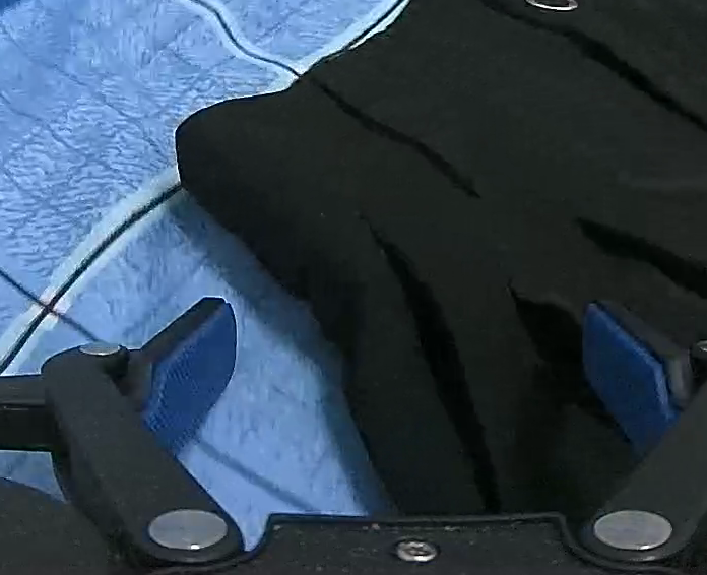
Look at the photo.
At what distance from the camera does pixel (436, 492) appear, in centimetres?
15.1 centimetres
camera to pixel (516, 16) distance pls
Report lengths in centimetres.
25.1 centimetres
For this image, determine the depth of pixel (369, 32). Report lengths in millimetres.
241 millimetres
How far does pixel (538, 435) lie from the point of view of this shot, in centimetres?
16.0 centimetres
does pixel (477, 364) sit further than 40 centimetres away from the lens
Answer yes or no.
no
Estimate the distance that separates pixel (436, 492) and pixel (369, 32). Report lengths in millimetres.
156 millimetres
